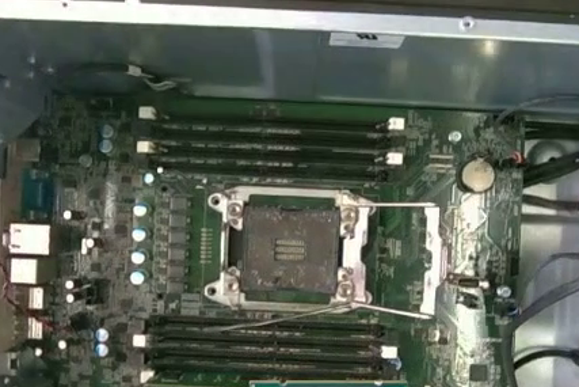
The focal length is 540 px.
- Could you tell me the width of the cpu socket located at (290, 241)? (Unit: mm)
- 85 mm
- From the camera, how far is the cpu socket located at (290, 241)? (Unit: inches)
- 13.1 in
